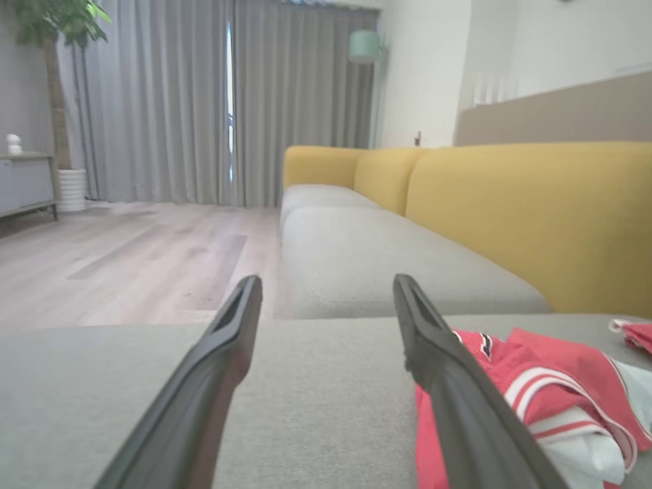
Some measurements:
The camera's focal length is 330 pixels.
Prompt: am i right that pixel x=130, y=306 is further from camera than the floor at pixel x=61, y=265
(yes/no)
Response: no

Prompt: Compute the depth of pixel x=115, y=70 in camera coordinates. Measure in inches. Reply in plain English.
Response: The camera is separated from pixel x=115, y=70 by 126.7 in.

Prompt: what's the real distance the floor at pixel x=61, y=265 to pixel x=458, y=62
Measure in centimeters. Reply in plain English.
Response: Between the floor at pixel x=61, y=265 and pixel x=458, y=62, the distance is 233.5 cm.

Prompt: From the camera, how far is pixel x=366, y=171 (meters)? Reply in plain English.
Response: In this image, the depth of pixel x=366, y=171 is roughly 2.511 m.

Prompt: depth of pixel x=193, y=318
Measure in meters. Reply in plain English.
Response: The estimated depth of pixel x=193, y=318 from the camera is 1.211 m.

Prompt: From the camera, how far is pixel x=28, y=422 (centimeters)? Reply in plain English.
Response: From where the picture was taken, pixel x=28, y=422 is about 25.4 cm away.

